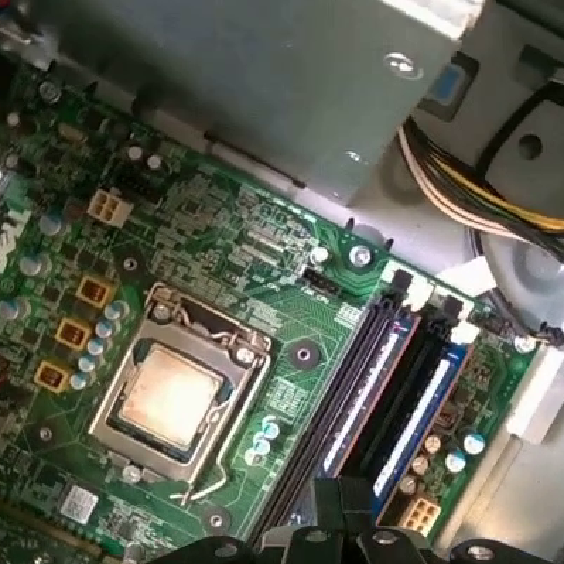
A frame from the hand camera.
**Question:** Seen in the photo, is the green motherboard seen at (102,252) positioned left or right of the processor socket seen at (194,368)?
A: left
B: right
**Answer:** A

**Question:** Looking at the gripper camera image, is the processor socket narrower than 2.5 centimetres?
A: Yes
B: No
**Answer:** B

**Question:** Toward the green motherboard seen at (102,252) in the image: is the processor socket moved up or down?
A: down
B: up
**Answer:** B

